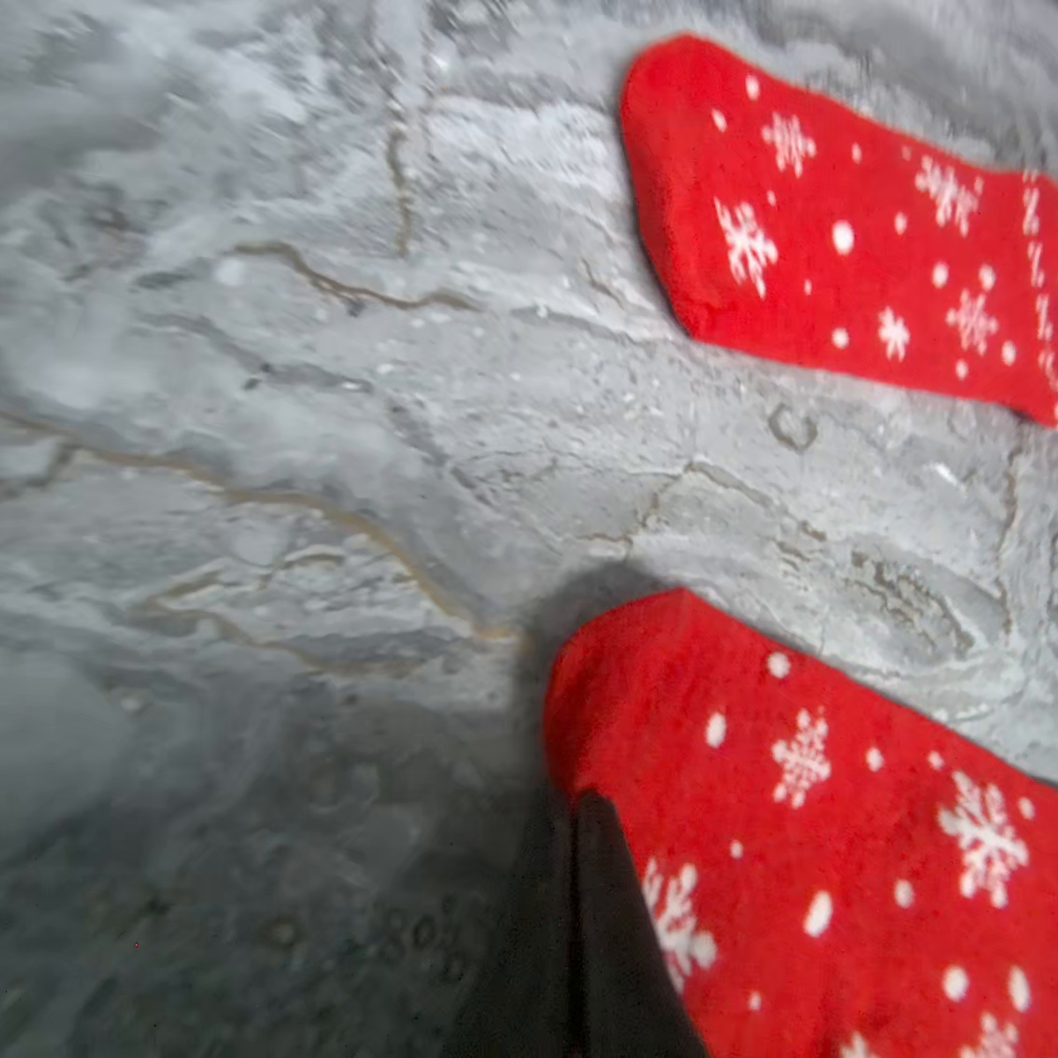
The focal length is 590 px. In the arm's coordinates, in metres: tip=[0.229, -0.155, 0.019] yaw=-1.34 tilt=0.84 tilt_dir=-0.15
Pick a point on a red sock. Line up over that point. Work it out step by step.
Red sock: pixel (840, 251)
Spot straight below the gripper: (555, 824)
Offset right in the image ≈ 0.075 m
Offset up in the image ≈ 0.126 m
Image right, in the arm's axes = (cos(yaw), sin(yaw)) = (cos(-1.34), sin(-1.34)) = (0.229, -0.973)
Image up, in the arm's axes = (-sin(yaw), cos(yaw)) = (0.973, 0.229)
Move = offset right * image right + offset up * image up = 0.075 * (0.229, -0.973) + 0.126 * (0.973, 0.229) = (0.140, -0.044) m
New position = tip + move = (0.229, -0.155) + (0.140, -0.044) = (0.369, -0.199) m
Length of the move = sqrt(0.140^2 + (-0.044)^2) = 0.147 m
Lined up already (within 0.02 m)? 0.147 >= 0.02, so no
